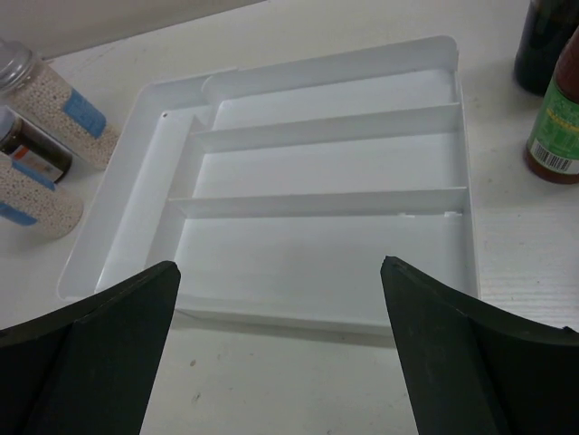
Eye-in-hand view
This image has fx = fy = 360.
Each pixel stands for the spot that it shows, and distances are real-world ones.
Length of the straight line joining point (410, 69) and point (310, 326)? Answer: The distance is about 0.268 meters.
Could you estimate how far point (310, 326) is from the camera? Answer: Point (310, 326) sits about 0.273 meters away.
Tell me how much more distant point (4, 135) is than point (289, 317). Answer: Looks like 0.142 meters.
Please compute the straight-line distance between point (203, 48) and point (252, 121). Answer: About 0.194 meters, straight-line.
